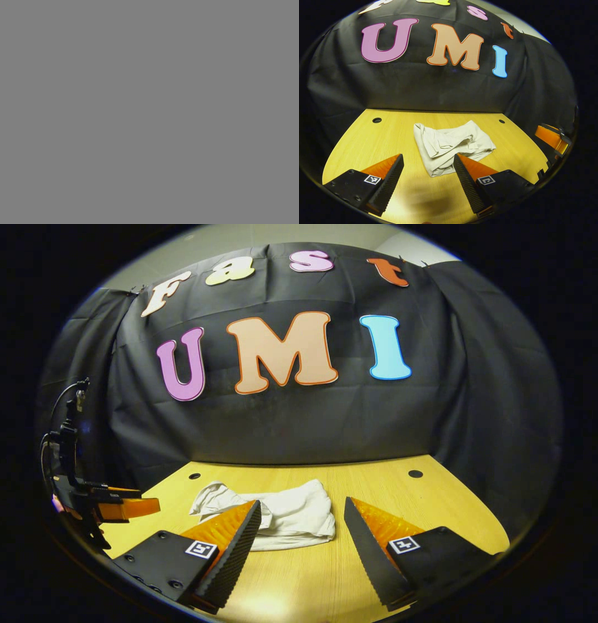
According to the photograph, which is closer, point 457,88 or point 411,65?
point 411,65

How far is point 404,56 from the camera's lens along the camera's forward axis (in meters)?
0.367

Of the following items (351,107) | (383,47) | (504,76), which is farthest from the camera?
(504,76)

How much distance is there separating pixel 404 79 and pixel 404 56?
13.7 centimetres

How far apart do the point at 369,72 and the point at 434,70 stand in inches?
13.66

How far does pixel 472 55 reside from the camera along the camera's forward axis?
1.487ft

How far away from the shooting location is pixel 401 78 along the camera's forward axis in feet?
1.424

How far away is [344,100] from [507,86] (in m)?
1.123

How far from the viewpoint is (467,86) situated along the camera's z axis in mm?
568

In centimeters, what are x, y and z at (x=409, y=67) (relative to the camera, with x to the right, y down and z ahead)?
(-17.9, -24.7, 41.1)

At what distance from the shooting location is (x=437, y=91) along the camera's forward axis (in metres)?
0.537

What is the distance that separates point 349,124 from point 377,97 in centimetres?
33.4

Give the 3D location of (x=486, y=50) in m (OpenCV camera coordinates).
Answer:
(0.246, -0.405, 0.447)

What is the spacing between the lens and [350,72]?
11.65 inches

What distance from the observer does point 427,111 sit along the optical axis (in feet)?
1.964

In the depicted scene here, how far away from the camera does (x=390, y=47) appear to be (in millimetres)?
311

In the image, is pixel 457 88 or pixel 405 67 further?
pixel 457 88

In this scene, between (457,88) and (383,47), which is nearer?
(383,47)

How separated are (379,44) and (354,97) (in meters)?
0.384

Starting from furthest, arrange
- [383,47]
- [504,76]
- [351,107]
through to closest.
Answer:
1. [504,76]
2. [351,107]
3. [383,47]

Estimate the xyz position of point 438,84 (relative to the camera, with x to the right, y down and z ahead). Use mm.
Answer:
(-47, -166, 514)

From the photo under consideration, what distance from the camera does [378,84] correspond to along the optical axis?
0.412 metres

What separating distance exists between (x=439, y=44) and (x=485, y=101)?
1.608 feet
